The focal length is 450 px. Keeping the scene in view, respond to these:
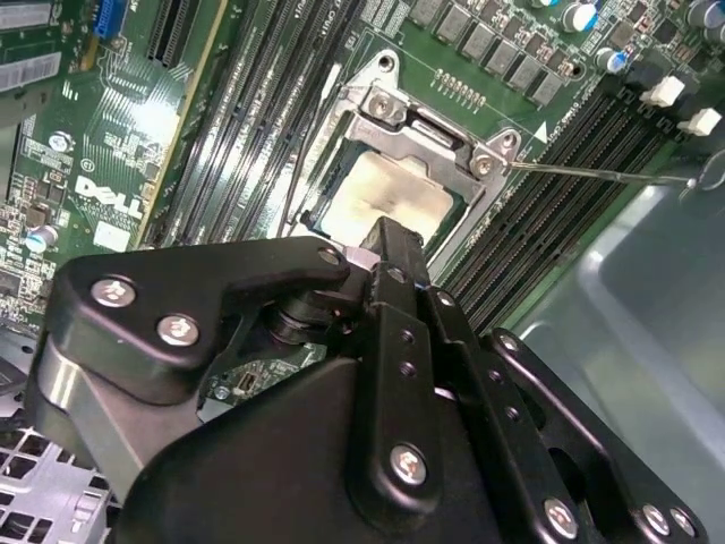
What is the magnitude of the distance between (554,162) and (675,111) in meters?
0.043

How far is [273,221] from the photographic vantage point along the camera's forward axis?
0.190 meters

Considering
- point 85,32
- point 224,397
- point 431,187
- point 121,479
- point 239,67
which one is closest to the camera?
point 121,479

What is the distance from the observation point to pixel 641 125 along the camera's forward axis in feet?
0.563

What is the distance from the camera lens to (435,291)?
5.09 inches

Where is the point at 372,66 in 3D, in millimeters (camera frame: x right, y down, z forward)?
(4, -73, 160)

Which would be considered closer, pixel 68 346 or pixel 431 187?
pixel 68 346

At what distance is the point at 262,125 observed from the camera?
168mm

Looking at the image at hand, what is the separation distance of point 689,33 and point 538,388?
14.6 cm

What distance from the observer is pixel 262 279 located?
92mm

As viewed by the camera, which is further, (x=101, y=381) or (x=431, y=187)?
(x=431, y=187)

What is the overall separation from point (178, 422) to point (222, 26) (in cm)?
11.5

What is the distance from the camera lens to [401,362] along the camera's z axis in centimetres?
8.4

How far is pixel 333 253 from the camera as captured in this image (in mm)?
116

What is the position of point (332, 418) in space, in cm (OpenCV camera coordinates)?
(-0.5, 2.4, 7.3)

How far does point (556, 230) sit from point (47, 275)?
0.231m

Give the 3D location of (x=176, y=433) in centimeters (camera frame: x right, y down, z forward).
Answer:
(-2.7, 2.4, 6.6)

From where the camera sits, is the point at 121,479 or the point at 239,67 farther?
the point at 239,67

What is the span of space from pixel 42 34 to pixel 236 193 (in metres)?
0.080

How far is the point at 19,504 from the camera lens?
22.0 cm

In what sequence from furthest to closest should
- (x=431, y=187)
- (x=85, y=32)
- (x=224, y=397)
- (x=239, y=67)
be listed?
(x=224, y=397)
(x=431, y=187)
(x=239, y=67)
(x=85, y=32)

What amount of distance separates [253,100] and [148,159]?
1.94 inches

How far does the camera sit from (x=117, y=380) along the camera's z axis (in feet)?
0.218
